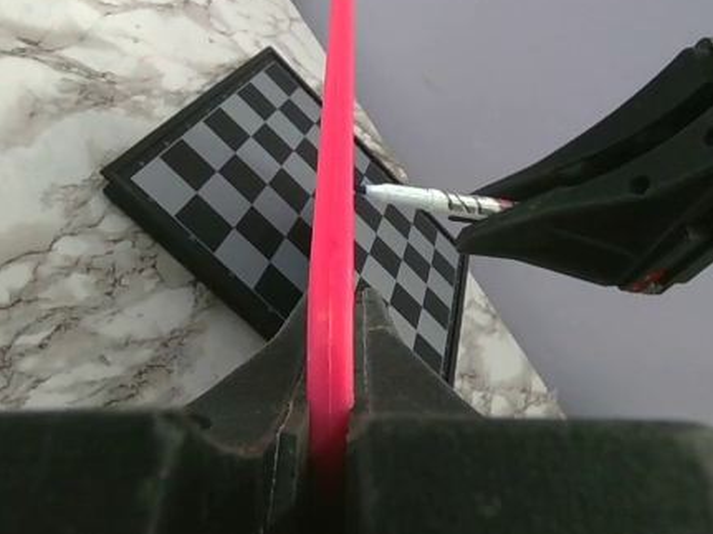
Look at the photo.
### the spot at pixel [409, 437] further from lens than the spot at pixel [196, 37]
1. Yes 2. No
2

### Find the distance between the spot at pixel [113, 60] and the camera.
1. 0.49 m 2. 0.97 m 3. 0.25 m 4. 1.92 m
1

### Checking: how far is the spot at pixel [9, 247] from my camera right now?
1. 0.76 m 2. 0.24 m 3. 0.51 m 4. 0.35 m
4

